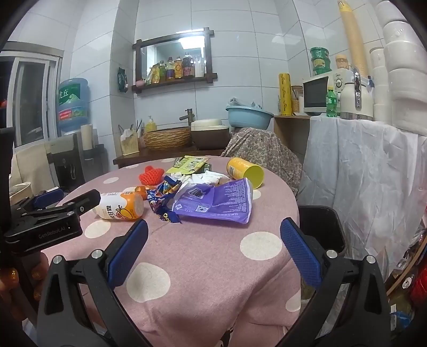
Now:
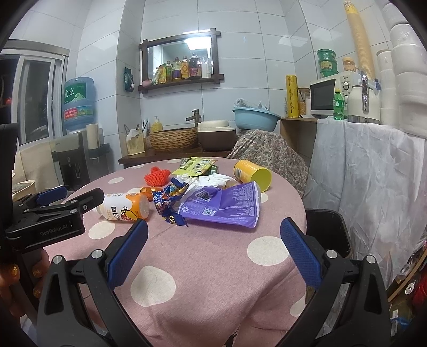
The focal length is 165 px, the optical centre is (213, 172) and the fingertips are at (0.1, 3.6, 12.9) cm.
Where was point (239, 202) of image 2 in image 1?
[232, 198]
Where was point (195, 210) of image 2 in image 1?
[188, 207]
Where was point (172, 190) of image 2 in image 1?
[166, 188]
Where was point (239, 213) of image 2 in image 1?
[232, 210]
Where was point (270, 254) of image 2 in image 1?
[263, 248]
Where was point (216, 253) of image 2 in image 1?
[209, 249]
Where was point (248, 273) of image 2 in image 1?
[241, 267]
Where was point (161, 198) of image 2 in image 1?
[155, 196]
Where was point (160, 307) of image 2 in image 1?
[155, 302]
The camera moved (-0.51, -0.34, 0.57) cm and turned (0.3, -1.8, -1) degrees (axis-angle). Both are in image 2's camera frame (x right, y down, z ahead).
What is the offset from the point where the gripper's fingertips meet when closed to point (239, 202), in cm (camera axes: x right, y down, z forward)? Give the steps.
Same point in image 1: (232, 198)
Lens distortion: small
Corrected for the turn = (232, 198) rotated by (-0.3, 1.8, 1) degrees = (237, 199)
Parallax in y = 199 − 202 = -3 px, too small to triangulate
Estimated depth ≈ 31.4 cm
Right of the camera = (x − centre x) × depth / focal length = (239 − 213) × 31.4 / 165 = 4.9 cm
Down from the camera = (y − centre y) × depth / focal length = (202 − 172) × 31.4 / 165 = 5.7 cm
From the fingertips = (right, down, depth) − fingertips = (4.9, 5.7, 31.4) − (0.1, 3.6, 12.9) = (4.8, 2.1, 18.5) cm
Would the fingertips close on that exact spot? no
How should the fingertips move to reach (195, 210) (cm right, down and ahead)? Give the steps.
Same point in image 1: (188, 207)
Lens distortion: small
Corrected for the turn = (188, 207) rotated by (-0.3, 1.8, 1) degrees = (193, 207)
Parallax in y = 207 − 210 = -3 px, too small to triangulate
Estimated depth ≈ 31.5 cm
Right of the camera ≈ -3.6 cm
Down from the camera ≈ 7.3 cm
From the fingertips = (right, down, depth) − fingertips = (-3.6, 7.3, 31.5) − (0.1, 3.6, 12.9) = (-3.7, 3.7, 18.6) cm
Would the fingertips close on that exact spot? no
